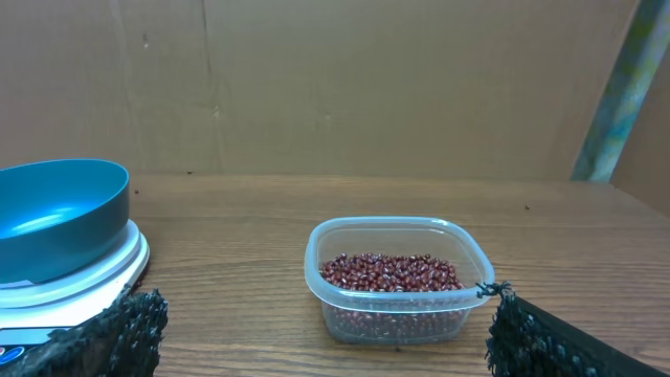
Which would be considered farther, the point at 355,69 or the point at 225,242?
the point at 355,69

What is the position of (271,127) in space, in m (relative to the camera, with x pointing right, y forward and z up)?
(-0.105, 0.591, 0.103)

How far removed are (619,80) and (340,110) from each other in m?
0.461

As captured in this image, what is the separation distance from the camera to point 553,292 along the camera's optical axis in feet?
1.197

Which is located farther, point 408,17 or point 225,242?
point 408,17

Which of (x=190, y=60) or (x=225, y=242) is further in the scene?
(x=190, y=60)

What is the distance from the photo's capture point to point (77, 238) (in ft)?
0.972

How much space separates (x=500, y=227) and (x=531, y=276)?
0.105 meters

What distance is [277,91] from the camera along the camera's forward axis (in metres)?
0.565

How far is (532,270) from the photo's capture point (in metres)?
0.397

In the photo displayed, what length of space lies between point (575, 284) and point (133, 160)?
2.283 ft

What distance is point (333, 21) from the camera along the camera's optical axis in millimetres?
519

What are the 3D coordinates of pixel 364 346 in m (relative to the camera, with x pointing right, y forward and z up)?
(0.029, 0.299, -0.141)

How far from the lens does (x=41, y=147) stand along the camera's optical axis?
60.3 cm

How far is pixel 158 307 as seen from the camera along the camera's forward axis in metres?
0.092

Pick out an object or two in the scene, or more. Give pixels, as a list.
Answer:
- clear plastic tub (396,278)
- blue bowl (58,214)

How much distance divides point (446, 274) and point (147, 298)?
0.292 meters

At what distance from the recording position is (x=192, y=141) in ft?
1.976
